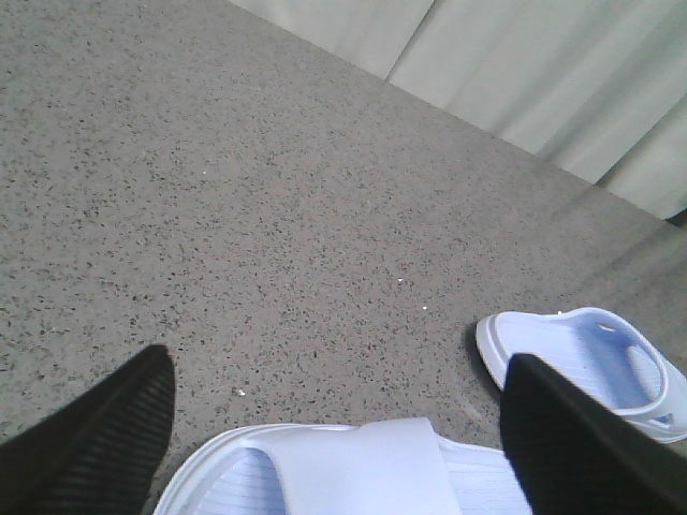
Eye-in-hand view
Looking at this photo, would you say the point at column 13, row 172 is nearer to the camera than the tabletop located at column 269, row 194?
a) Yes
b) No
a
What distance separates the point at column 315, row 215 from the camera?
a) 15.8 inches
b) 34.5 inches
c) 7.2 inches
a
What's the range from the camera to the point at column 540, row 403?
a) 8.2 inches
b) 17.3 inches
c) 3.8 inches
c
